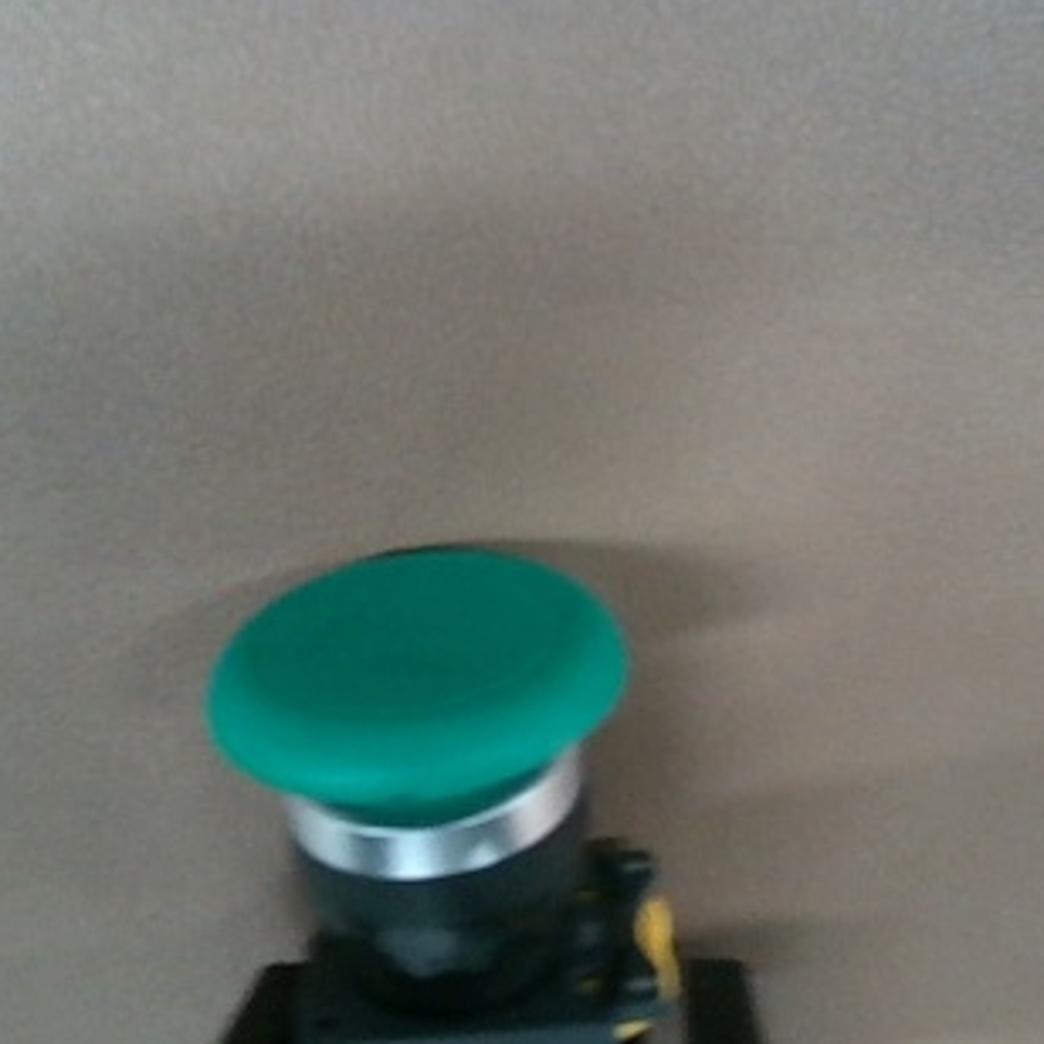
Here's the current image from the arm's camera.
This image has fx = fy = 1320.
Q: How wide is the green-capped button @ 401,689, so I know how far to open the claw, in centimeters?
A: 3.6 centimeters
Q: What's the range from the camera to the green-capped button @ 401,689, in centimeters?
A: 11.4 centimeters
